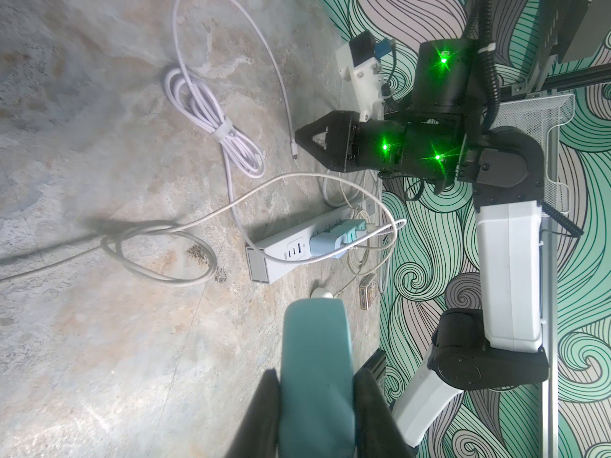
**How far apart, point to point, are the surface at (441,206) and the surface at (440,427)? Tell me briefly.**
About 61.7 centimeters, straight-line.

**Along the viewing direction, how far away is the surface at (440,427)? Tell me briefly.**
The surface at (440,427) sits about 73.8 centimeters away.

**How far off is the surface at (500,328) from whoever took this picture? Tell me briefly.**
Its depth is about 29.4 centimeters.

**Would you say the surface at (597,135) sits under 36 centimeters away from the camera? Return a boolean.**
false

**Estimate depth: the surface at (99,300). Tell me briefly.**
Its depth is about 19.3 centimeters.

